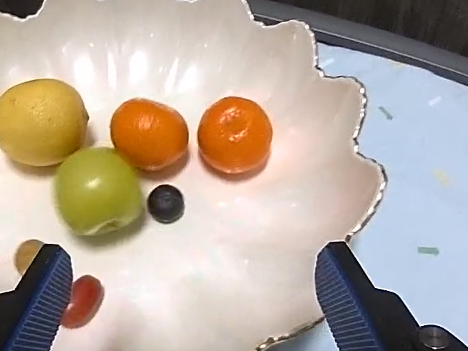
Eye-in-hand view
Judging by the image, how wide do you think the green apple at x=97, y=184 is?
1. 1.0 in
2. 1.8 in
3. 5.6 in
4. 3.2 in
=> 2
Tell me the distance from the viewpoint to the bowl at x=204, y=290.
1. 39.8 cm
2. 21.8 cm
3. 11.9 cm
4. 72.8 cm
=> 2
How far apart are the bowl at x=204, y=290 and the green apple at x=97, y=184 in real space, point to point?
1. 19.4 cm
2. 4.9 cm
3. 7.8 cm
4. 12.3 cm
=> 3
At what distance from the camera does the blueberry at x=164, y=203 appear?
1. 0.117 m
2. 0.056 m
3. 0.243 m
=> 3
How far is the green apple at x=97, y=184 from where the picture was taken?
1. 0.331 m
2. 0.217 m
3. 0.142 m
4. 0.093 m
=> 2
